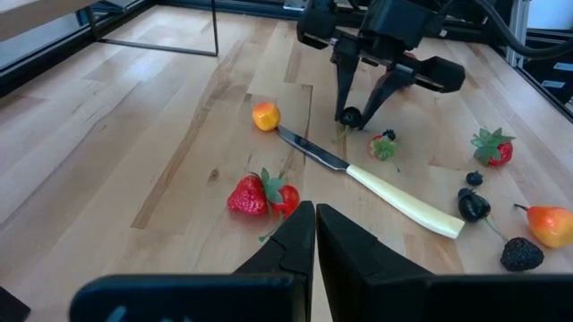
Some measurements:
<question>Which way must you shift to be aligned with the strawberry at (494,151): left or right?</question>
<answer>Right.</answer>
<question>How far are the tips of the gripper jaws from the pale-handled knife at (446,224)?</question>
<answer>17.6 centimetres.</answer>
<question>Measured only along the gripper's pointing direction, how far away from the fingertips is the strawberry at (494,151)?</question>
<answer>19.7 centimetres.</answer>
